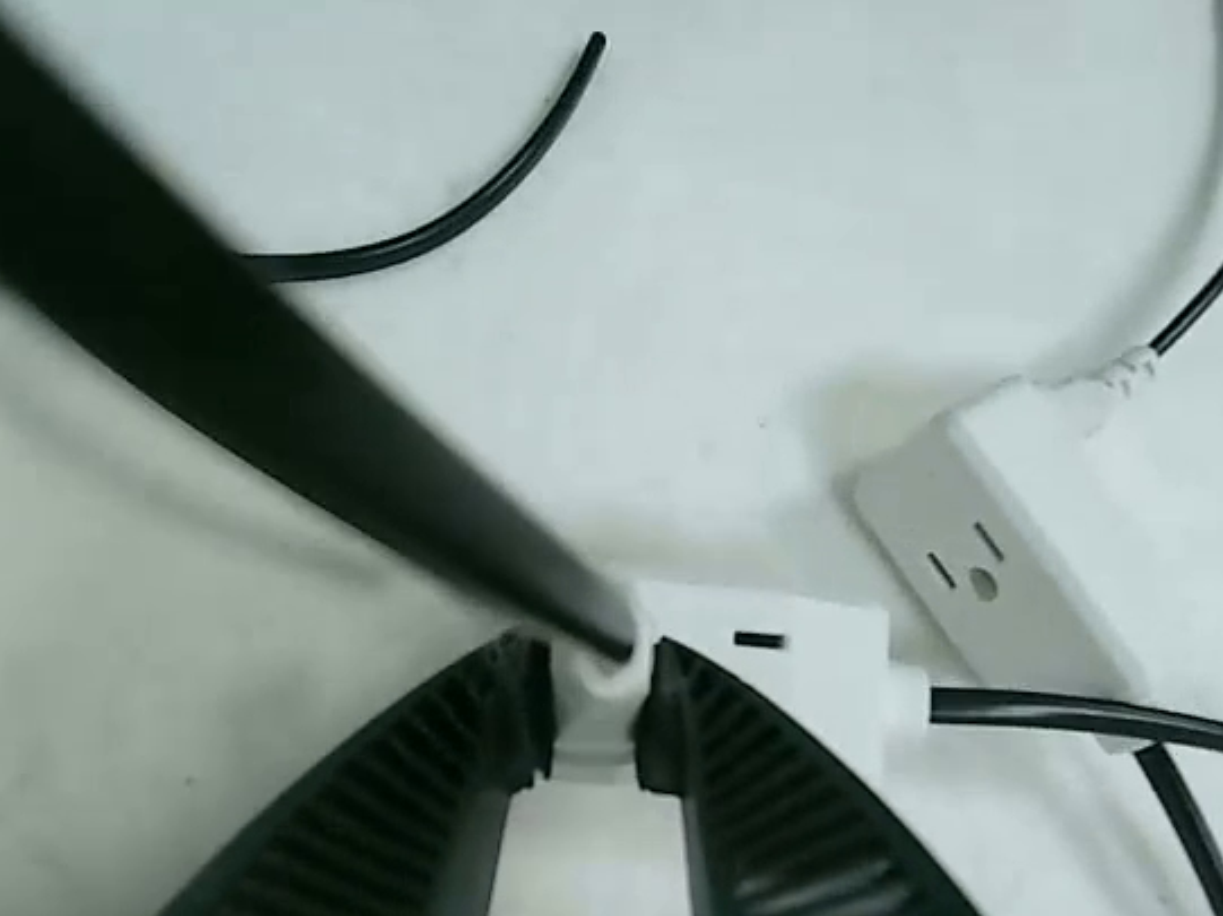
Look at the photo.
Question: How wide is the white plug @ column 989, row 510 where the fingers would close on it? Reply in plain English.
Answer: About 31 mm.

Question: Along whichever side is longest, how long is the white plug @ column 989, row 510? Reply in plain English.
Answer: Somewhere around 46 mm.

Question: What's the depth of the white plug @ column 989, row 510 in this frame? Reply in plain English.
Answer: About 146 mm.

